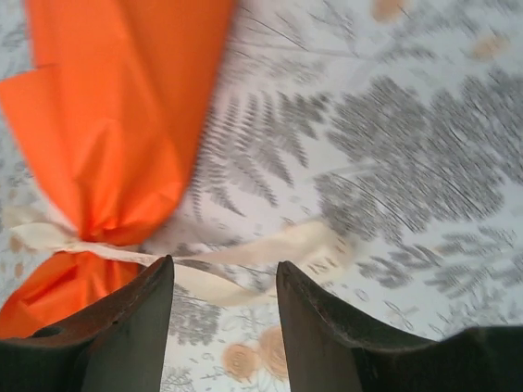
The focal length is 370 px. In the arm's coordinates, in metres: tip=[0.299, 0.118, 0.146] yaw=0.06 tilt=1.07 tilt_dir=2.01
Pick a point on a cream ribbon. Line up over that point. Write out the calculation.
Cream ribbon: at (310, 245)
Spot straight below the gripper: (329, 260)
Gap right in the image ≈ -0.013 m
Gap up in the image ≈ 0.012 m
Image right, in the arm's axes = (cos(yaw), sin(yaw)) = (cos(0.06), sin(0.06)) = (0.998, 0.060)
Image up, in the arm's axes = (-sin(yaw), cos(yaw)) = (-0.060, 0.998)
Move = gap right · image right + gap up · image up = -0.013 · (0.998, 0.060) + 0.012 · (-0.060, 0.998) = (-0.014, 0.011) m
New position = tip + move = (0.299, 0.118) + (-0.014, 0.011) = (0.285, 0.129) m
Length of the move = √((-0.014)² + 0.011²) = 0.018 m
Lined up to begin with (within 0.02 m)? 0.018 < 0.02, so yes
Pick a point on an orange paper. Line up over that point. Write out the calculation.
Orange paper: at (106, 115)
Spot straight below the gripper: (329, 260)
Gap right in the image ≈ -0.135 m
Gap up in the image ≈ 0.107 m
Image right, in the arm's axes = (cos(yaw), sin(yaw)) = (cos(0.06), sin(0.06)) = (0.998, 0.060)
Image up, in the arm's axes = (-sin(yaw), cos(yaw)) = (-0.060, 0.998)
Move = gap right · image right + gap up · image up = -0.135 · (0.998, 0.060) + 0.107 · (-0.060, 0.998) = (-0.141, 0.099) m
New position = tip + move = (0.299, 0.118) + (-0.141, 0.099) = (0.158, 0.217) m
Length of the move = √((-0.141)² + 0.099²) = 0.172 m
Lined up to begin with (within 0.02 m)? 0.172 ≥ 0.02, so no
